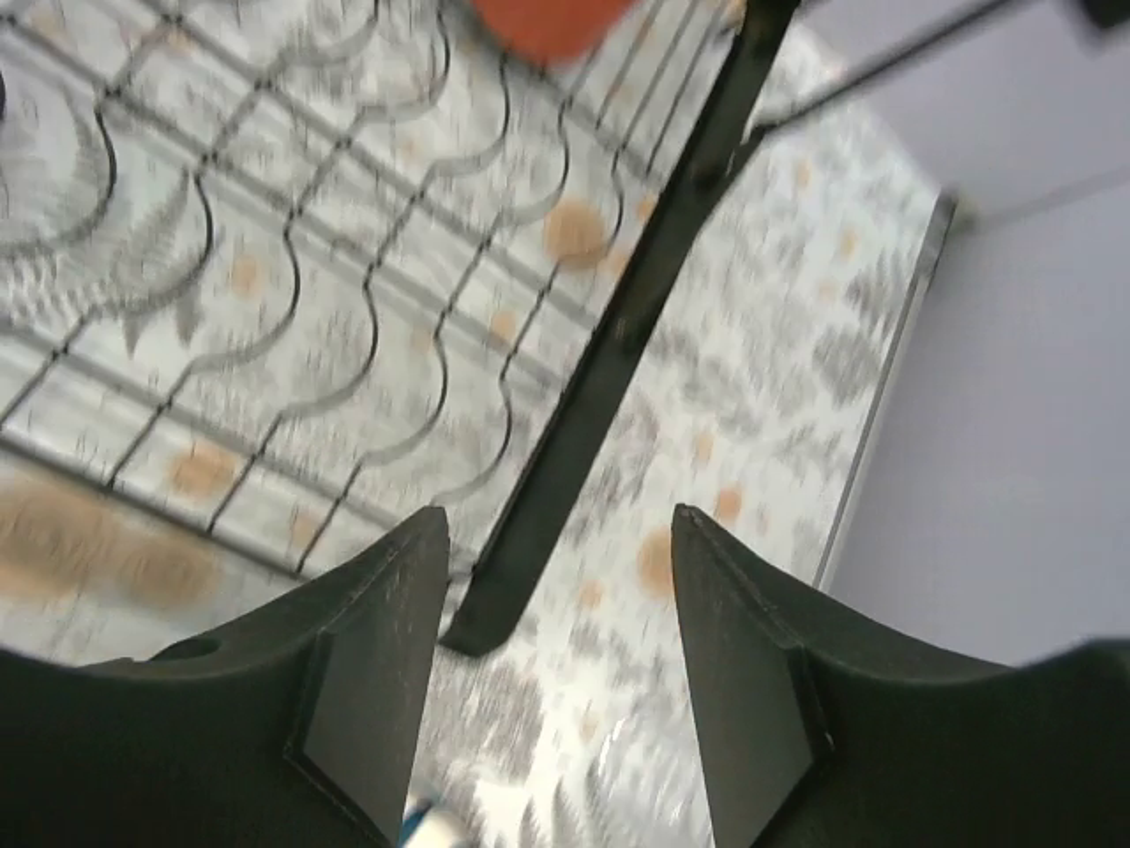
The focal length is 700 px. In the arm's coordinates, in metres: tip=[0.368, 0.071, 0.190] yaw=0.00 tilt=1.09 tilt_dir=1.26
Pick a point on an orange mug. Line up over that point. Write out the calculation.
Orange mug: at (542, 30)
Going straight down, the gripper lands at: (355, 519)
Offset right in the image ≈ 0.059 m
Offset up in the image ≈ 0.217 m
Image right, in the arm's axes = (cos(yaw), sin(yaw)) = (cos(0.00), sin(0.00)) = (1.000, 0.000)
Image up, in the arm's axes = (-sin(yaw), cos(yaw)) = (0.000, 1.000)
Move = offset right × image right + offset up × image up = 0.059 × (1.000, 0.000) + 0.217 × (0.000, 1.000) = (0.059, 0.217) m
Target = tip + move = (0.368, 0.071) + (0.059, 0.217) = (0.427, 0.288) m
Length of the move = √(0.059² + 0.217²) = 0.225 m
Lined up before moving (within 0.02 m)? 0.225 ≥ 0.02, so no
